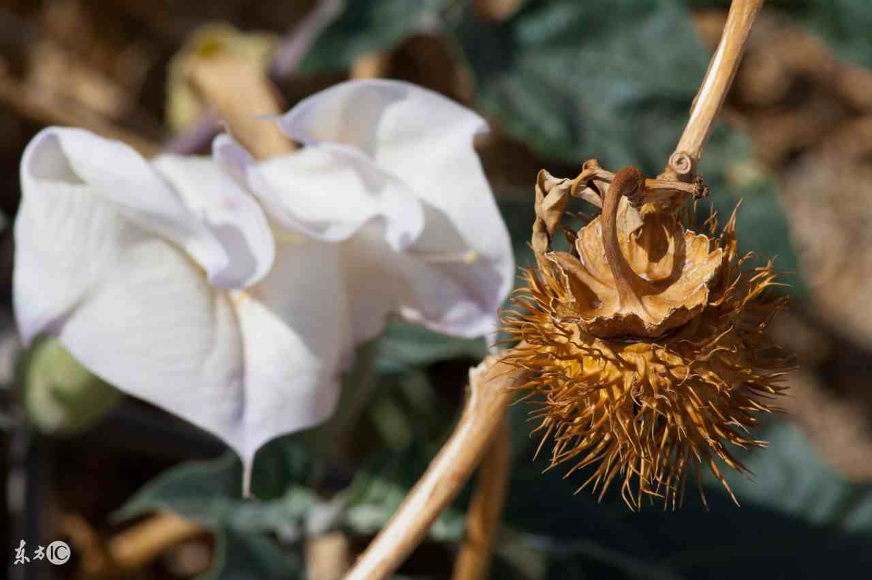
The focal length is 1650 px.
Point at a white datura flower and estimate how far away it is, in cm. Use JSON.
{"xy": [261, 255], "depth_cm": 29.9}
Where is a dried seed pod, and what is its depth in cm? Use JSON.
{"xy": [644, 343], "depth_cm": 26.7}
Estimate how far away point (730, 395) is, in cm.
27.4
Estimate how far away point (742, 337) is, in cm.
27.5
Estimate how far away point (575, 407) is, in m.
0.282
